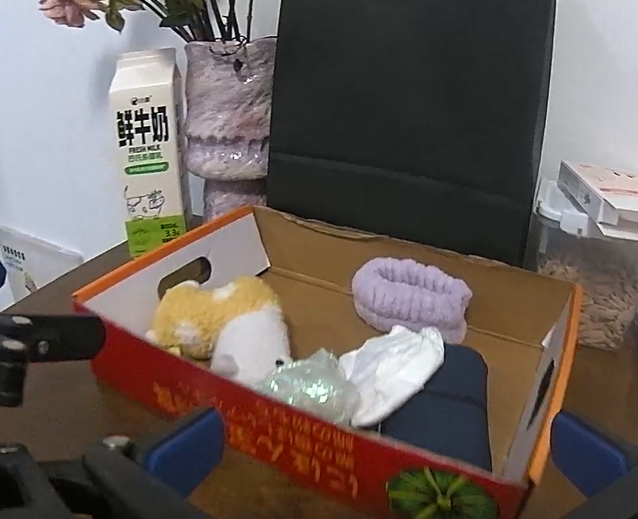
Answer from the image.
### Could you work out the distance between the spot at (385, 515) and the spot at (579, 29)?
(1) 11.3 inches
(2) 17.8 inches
(2) 17.8 inches

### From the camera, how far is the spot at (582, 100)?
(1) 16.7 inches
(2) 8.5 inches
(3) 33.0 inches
(1) 16.7 inches

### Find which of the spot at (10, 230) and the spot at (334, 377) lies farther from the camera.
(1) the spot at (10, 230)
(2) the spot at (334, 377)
(1) the spot at (10, 230)

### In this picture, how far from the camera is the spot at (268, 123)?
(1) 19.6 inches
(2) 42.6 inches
(1) 19.6 inches

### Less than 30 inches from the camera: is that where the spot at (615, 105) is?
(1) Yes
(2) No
(1) Yes

